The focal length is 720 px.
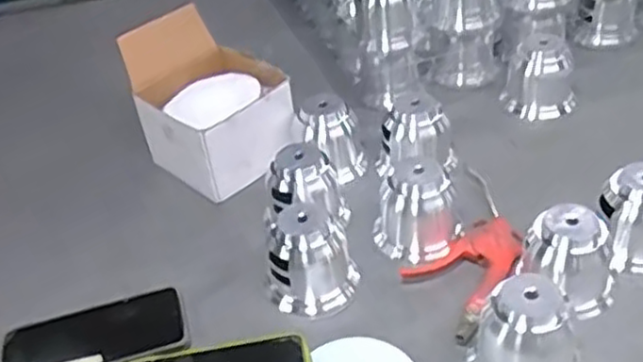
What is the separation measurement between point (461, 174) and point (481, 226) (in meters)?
0.127

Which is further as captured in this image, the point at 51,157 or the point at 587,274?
the point at 51,157

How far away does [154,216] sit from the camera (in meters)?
0.855

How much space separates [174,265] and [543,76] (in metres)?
0.489

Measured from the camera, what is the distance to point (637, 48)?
1.030 m

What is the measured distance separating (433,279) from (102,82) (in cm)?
67.5

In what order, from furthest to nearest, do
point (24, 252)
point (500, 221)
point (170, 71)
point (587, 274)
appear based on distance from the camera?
point (170, 71) → point (24, 252) → point (500, 221) → point (587, 274)

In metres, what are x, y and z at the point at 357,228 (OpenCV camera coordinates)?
(0.038, 0.050, 0.763)

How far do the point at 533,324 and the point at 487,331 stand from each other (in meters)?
0.037

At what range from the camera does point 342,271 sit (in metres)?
0.662

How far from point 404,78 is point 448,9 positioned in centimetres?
10.3

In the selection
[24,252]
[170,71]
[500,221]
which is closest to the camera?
[500,221]

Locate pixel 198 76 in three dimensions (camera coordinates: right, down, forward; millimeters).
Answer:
(-152, -129, 901)

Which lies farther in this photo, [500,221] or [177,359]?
[500,221]

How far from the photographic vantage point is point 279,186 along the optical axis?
73.4 centimetres

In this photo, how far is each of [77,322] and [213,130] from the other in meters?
0.241

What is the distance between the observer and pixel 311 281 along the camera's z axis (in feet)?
2.185

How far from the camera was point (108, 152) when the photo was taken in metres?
1.077

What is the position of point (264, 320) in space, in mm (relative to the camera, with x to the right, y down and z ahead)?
(-55, 135, 693)

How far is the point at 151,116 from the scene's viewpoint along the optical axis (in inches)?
32.66

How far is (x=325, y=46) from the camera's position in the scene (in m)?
1.090

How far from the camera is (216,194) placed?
829mm
